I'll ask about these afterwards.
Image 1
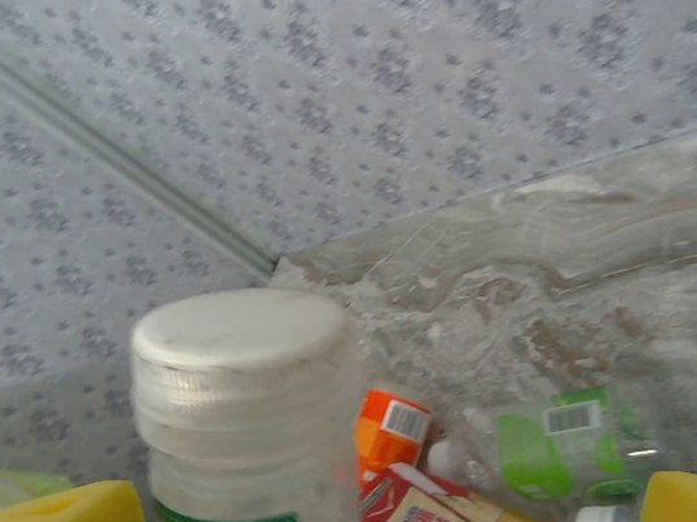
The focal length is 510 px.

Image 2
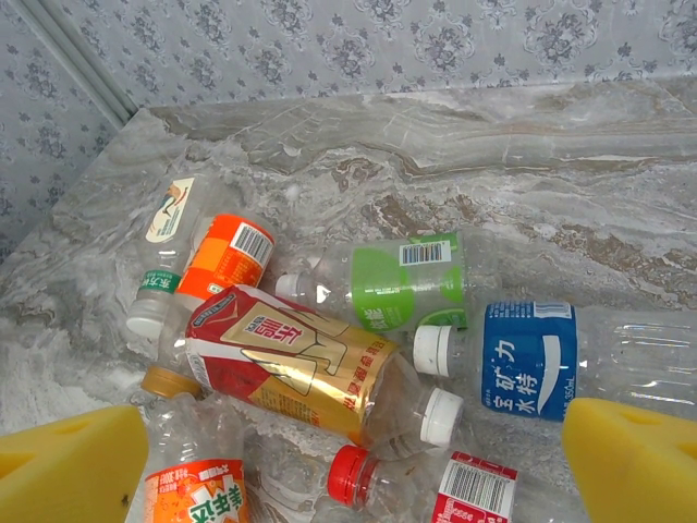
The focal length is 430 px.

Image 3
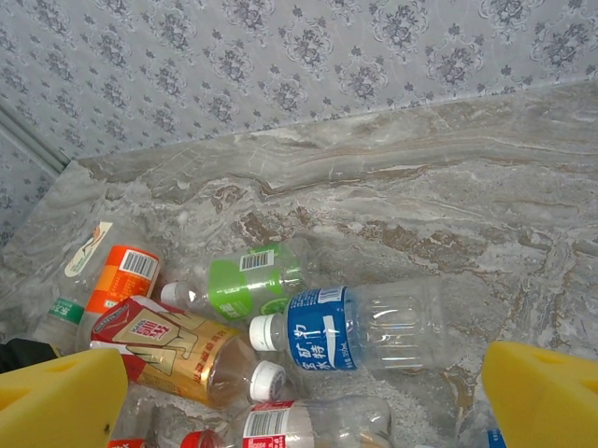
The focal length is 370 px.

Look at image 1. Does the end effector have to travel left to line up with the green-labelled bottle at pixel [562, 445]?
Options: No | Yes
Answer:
No
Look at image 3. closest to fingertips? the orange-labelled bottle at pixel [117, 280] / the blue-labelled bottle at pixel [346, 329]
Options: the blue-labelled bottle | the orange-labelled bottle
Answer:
the blue-labelled bottle
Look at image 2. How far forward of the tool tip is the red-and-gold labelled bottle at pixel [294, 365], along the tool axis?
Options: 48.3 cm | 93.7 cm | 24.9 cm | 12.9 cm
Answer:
12.9 cm
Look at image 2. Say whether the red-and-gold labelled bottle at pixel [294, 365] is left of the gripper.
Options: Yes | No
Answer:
Yes
